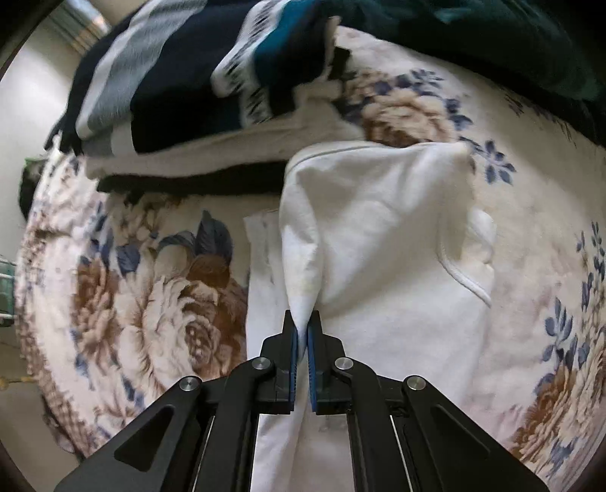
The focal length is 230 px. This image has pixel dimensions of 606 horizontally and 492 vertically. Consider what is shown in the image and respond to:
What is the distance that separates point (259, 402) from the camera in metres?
0.064

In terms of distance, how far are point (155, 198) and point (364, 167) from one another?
0.214m

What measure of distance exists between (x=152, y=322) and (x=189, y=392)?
0.180 meters

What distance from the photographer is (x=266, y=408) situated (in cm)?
6.5

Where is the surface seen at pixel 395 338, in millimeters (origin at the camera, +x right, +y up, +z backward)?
(62, -52, -135)

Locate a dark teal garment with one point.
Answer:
(492, 34)

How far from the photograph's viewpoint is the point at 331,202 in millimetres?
132

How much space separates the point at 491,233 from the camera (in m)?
0.141

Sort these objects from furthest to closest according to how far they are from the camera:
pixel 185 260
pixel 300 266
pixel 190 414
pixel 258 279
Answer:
pixel 185 260 → pixel 258 279 → pixel 300 266 → pixel 190 414

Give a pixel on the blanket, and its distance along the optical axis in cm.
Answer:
[136, 295], 20.3 cm

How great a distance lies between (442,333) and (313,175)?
138mm

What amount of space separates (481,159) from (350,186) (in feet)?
0.561

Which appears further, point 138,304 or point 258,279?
point 138,304

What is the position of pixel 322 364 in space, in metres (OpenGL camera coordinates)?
(0.008, -0.039, -0.079)

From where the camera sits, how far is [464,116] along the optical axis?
17.5cm

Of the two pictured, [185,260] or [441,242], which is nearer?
[441,242]

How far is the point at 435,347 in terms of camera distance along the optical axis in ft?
0.445

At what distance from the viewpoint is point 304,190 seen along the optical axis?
12.8cm

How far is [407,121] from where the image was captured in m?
0.183
